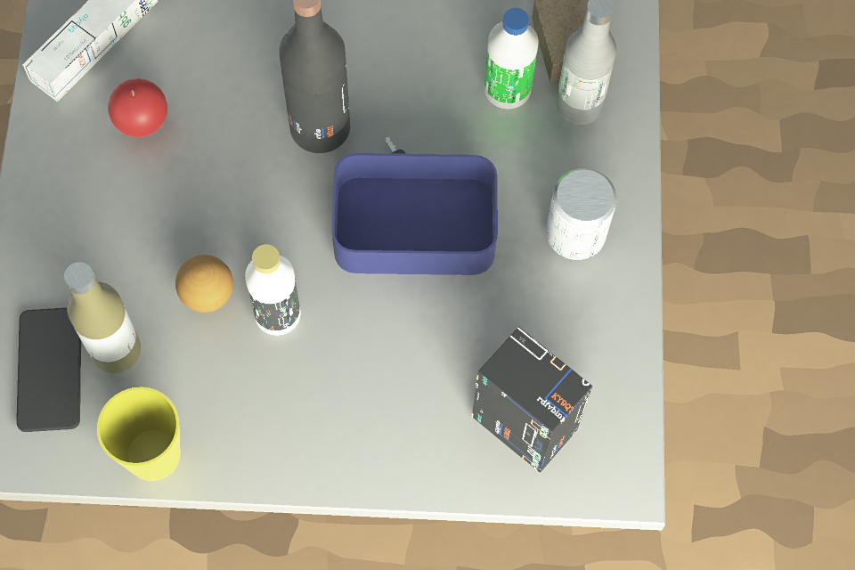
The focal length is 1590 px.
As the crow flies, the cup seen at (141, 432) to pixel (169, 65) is 0.5 metres.
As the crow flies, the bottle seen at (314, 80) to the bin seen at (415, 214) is 0.2 metres.
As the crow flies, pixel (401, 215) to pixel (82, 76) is 0.4 metres.
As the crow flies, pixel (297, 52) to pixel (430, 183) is 0.3 metres.
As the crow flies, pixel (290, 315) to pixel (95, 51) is 0.4 metres.
